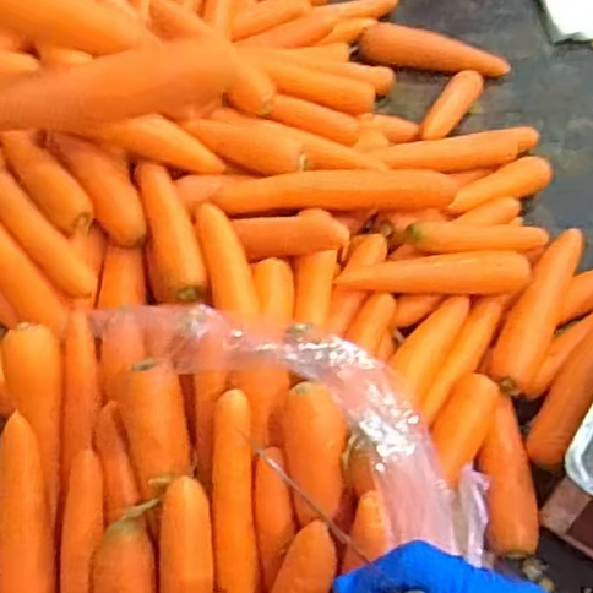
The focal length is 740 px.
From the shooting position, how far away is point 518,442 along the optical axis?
0.56 m

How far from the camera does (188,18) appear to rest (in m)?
0.67

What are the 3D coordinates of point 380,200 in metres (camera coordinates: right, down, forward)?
(0.071, -0.081, 0.627)

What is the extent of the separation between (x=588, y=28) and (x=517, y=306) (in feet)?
1.39

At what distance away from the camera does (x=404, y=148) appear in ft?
2.33

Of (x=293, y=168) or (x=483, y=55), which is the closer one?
(x=293, y=168)

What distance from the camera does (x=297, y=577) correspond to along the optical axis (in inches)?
16.28

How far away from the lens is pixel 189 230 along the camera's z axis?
0.59 m

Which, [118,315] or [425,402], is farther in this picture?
[425,402]

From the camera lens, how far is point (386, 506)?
0.40 m

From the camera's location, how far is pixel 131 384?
45.5 centimetres

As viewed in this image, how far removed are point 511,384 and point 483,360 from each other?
0.03m

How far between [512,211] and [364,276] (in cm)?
16.5

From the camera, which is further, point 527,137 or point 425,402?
point 527,137

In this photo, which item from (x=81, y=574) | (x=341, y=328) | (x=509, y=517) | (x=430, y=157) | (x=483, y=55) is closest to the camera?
(x=81, y=574)

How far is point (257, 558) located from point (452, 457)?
0.17 meters

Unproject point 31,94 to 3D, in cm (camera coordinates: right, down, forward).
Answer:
(-14.1, -10.7, 38.5)

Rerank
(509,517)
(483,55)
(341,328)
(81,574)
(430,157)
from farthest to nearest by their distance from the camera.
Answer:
(483,55) > (430,157) > (341,328) > (509,517) > (81,574)

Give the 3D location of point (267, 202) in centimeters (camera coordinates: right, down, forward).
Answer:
(-2.4, -7.9, 62.0)

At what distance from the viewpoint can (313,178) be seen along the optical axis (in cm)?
62.7

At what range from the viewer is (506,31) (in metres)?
0.90

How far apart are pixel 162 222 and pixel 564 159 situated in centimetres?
42.3

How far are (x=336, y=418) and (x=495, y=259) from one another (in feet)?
0.83
